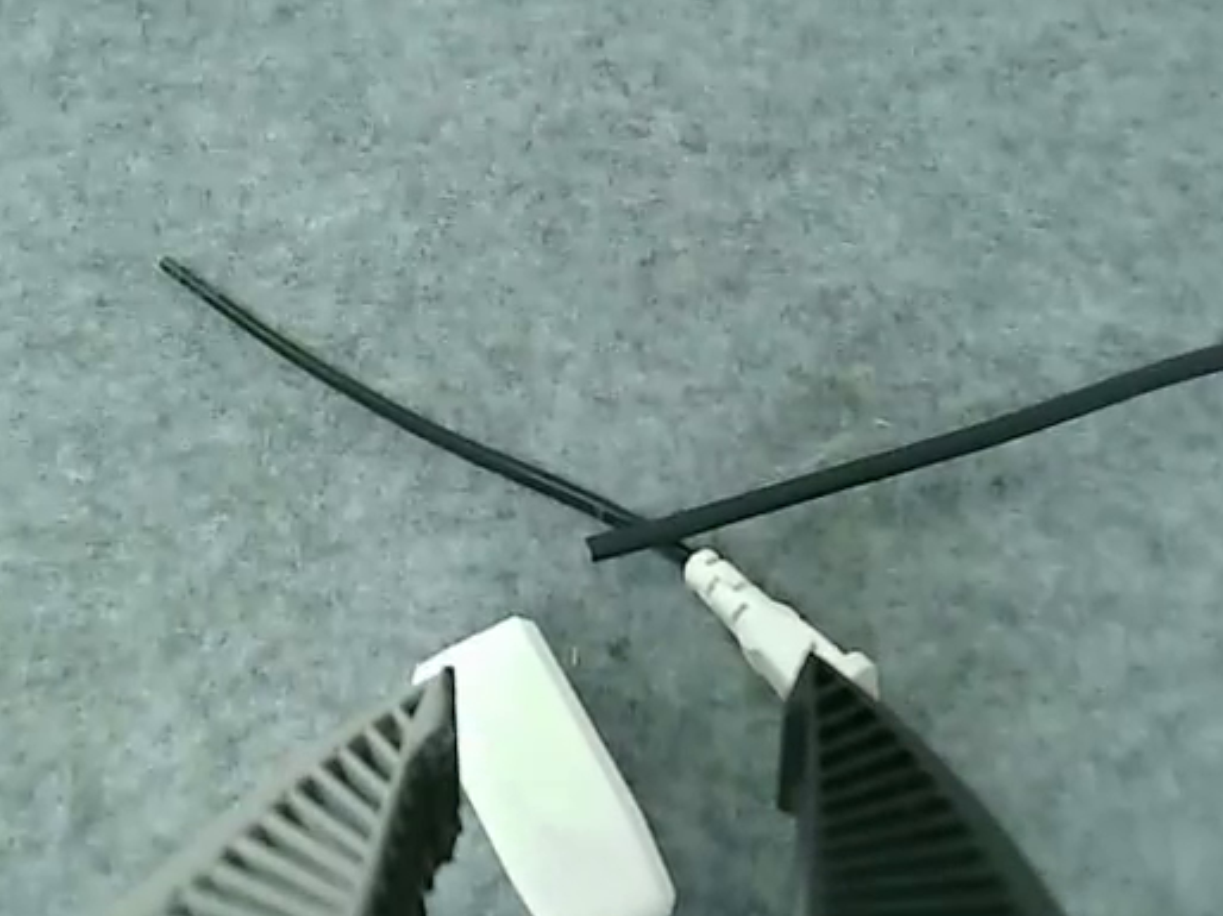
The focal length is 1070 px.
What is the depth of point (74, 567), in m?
0.203
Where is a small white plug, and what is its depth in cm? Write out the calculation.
Pixel: (762, 629)
Opposite edges: (754, 668), (793, 611)
Span in pixels = √((793 - 754)² + (668 - 611)²) = 69 px
Physical span ≈ 1.2 cm
Depth = focal length × physical span / span in pixels = 1070 × 1.2 / 69 = 18.6 cm
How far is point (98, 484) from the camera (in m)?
0.211
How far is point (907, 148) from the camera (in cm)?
24.4
